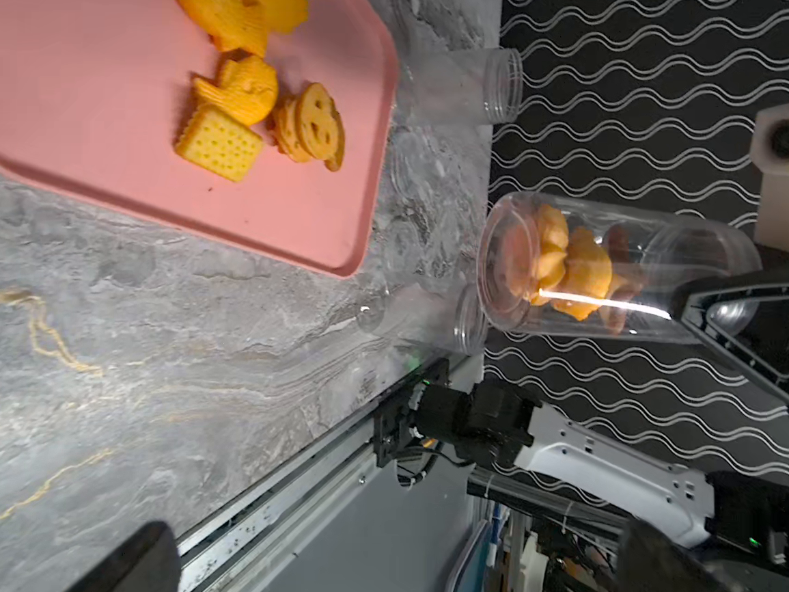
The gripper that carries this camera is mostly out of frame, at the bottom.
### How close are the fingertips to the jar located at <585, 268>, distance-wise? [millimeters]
168 millimeters.

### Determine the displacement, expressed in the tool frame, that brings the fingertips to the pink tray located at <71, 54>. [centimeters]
Left 15.0 centimeters, then up 8.4 centimeters, then forward 17.0 centimeters.

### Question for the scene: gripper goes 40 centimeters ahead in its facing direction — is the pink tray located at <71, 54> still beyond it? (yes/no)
No.

